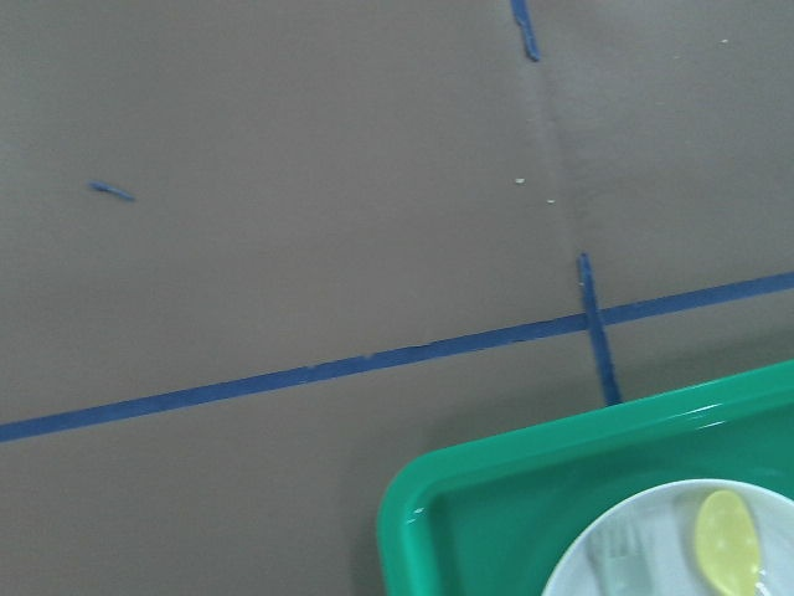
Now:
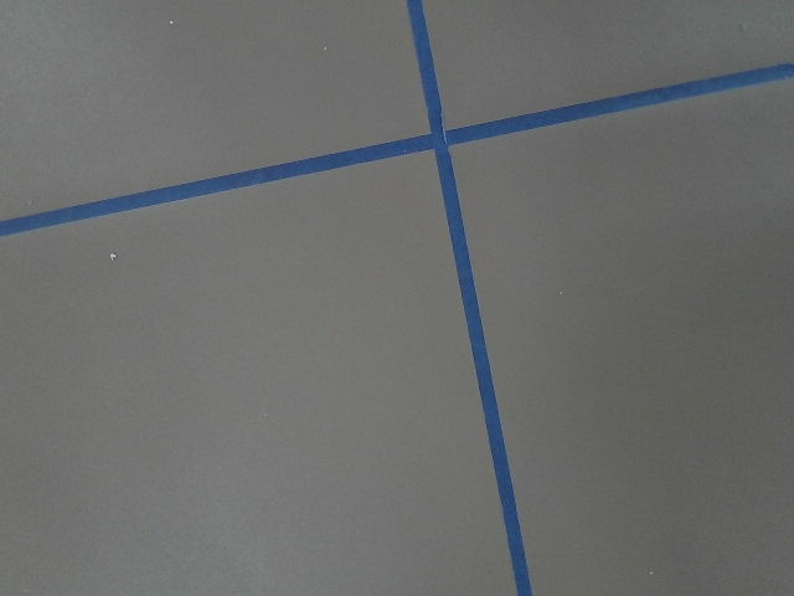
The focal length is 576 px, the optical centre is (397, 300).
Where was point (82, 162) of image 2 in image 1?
out of view
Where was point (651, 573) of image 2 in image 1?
out of view
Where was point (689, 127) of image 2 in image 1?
[226, 440]
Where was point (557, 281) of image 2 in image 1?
out of view
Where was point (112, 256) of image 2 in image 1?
out of view
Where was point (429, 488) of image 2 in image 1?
out of view
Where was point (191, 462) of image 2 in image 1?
out of view
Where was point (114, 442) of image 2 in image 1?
out of view
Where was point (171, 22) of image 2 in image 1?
out of view
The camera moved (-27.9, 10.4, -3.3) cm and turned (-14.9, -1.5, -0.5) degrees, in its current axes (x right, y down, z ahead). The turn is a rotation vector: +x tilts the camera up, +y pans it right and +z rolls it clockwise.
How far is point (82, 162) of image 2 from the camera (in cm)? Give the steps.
Same point in image 1: out of view, so can't triangulate
Depth ≈ 38.5 cm
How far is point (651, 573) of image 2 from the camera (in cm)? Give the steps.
Same point in image 1: out of view, so can't triangulate
Depth ≈ 39.0 cm
